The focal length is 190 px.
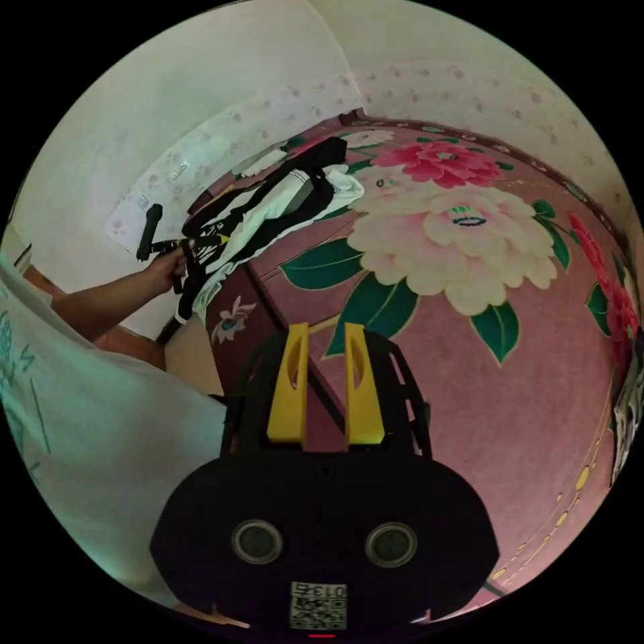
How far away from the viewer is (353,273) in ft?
1.34

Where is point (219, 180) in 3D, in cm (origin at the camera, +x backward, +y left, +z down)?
(-117.4, 90.1, -124.6)

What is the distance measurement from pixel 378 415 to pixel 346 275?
37.9 centimetres

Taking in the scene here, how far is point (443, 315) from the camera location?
304mm

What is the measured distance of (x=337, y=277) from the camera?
420mm

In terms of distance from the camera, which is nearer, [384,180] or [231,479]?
[231,479]

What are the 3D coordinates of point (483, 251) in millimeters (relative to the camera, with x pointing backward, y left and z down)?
(-327, -373, -176)

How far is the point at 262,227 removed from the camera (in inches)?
22.11

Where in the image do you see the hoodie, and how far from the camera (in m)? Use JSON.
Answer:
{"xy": [269, 200], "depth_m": 0.513}

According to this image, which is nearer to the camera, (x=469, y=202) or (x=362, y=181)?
(x=469, y=202)

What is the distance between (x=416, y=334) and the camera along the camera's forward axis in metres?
0.31

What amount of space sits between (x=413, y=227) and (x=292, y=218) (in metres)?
0.37

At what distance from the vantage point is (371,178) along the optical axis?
0.58 m

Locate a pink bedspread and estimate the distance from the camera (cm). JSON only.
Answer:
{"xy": [469, 376], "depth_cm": 24.7}

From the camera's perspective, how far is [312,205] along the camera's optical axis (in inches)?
21.44

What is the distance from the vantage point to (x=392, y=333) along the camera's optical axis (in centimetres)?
32.3

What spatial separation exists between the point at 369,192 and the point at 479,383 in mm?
637

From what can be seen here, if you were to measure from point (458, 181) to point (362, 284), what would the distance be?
0.59m

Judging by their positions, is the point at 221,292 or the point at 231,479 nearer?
the point at 231,479
